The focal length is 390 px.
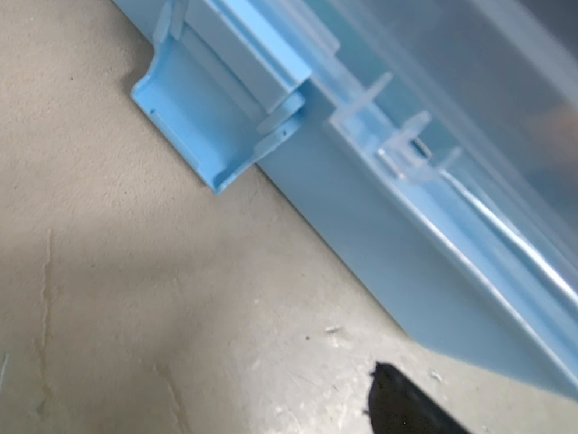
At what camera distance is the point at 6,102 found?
0.391 ft

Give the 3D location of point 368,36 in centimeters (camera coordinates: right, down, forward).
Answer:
(1.6, -3.6, 8.7)

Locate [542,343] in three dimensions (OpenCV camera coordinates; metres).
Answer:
(0.049, 0.023, 0.103)

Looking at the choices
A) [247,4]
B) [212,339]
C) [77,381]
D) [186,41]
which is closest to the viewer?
[247,4]

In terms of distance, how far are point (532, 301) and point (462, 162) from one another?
3.0cm

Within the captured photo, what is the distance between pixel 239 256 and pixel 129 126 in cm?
6.2

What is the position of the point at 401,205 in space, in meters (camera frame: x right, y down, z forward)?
(0.022, -0.003, 0.094)

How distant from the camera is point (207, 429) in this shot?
140 mm

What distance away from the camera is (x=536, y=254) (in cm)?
9.9

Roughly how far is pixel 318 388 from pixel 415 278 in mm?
57

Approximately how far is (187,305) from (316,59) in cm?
9.3

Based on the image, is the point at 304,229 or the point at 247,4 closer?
the point at 247,4

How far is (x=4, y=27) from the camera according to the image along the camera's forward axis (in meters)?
0.12

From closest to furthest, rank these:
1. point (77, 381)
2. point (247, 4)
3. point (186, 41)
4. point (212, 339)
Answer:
point (247, 4) < point (186, 41) < point (77, 381) < point (212, 339)

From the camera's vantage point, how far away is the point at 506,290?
10.0cm

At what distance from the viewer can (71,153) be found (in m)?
0.13

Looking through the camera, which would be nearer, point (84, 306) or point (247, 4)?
point (247, 4)

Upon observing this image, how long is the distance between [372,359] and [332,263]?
0.04 metres

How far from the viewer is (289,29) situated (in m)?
0.08

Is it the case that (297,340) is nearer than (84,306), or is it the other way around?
(84,306)

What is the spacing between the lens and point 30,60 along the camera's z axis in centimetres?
12.4

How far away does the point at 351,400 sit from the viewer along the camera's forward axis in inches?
6.40
